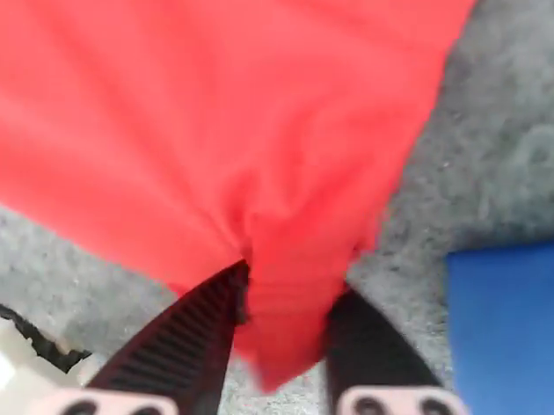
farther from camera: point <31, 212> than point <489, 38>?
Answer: Yes
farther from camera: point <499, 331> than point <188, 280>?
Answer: No
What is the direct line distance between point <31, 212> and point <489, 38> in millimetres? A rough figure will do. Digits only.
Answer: 158
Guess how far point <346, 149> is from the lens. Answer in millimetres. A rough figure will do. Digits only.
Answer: 105
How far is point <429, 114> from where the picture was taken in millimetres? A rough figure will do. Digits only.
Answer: 106
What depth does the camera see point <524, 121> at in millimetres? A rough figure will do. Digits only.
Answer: 102
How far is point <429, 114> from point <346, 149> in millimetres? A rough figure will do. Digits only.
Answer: 24
